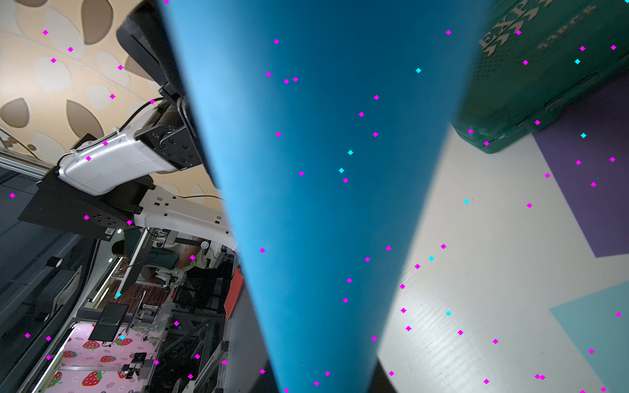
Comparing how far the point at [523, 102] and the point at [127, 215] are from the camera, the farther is the point at [127, 215].
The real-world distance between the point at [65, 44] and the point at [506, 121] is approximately 82.6 cm.
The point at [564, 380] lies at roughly 15.9 cm from the camera.
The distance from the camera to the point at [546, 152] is 21.3 cm.
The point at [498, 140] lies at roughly 23.6 cm from the camera.
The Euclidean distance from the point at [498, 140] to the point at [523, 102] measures 3.8 cm.
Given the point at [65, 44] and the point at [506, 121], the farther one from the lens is the point at [65, 44].
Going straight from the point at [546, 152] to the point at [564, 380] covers 17.9 cm.
